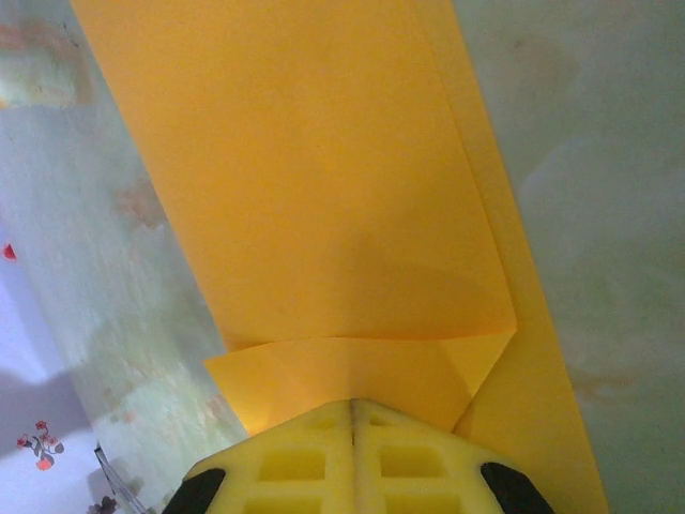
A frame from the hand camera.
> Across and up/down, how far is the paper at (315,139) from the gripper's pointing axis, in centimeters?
You'd move 0.7 centimeters left and 6.0 centimeters up.
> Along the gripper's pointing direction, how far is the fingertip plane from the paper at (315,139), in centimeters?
It's 0.8 centimeters.
